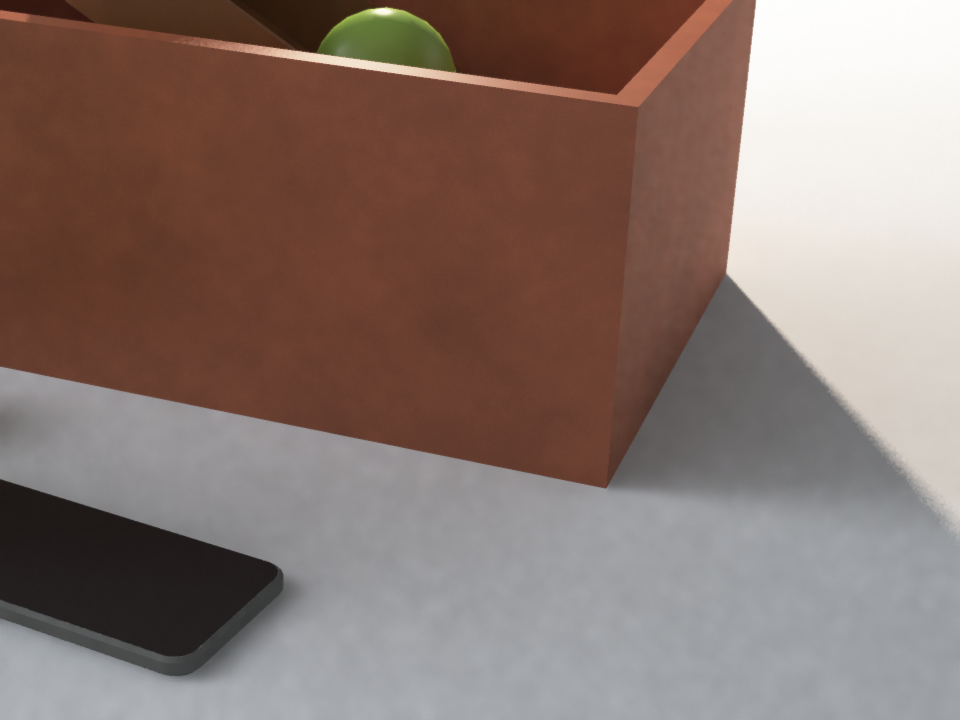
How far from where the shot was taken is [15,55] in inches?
29.61

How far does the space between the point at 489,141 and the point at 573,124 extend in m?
0.036

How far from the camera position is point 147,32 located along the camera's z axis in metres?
0.737

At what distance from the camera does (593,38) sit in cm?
92.5

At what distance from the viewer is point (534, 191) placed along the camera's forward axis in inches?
27.51

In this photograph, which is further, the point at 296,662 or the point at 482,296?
the point at 482,296

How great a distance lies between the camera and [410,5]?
951mm

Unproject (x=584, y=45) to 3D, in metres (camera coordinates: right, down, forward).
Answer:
(0.056, -0.168, 0.928)

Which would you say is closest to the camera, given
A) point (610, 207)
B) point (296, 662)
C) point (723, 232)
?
point (296, 662)

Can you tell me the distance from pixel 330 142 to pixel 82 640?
0.752 ft

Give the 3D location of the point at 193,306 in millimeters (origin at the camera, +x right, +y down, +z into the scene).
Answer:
(-128, -24, 775)

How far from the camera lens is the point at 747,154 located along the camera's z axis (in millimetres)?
1154

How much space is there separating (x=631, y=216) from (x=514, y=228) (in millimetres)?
49

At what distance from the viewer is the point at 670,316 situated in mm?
821

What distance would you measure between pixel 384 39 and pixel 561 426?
0.207 meters

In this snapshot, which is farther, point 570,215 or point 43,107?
point 43,107

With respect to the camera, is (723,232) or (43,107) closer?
(43,107)

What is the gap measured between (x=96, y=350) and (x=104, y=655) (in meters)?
0.217

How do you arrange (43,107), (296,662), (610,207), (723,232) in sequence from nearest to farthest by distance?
(296,662), (610,207), (43,107), (723,232)

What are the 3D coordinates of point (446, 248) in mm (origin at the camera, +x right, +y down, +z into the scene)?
(-14, -46, 722)

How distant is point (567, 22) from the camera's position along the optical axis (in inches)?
36.47

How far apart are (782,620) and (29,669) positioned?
0.278m

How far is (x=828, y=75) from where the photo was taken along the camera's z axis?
1.333m
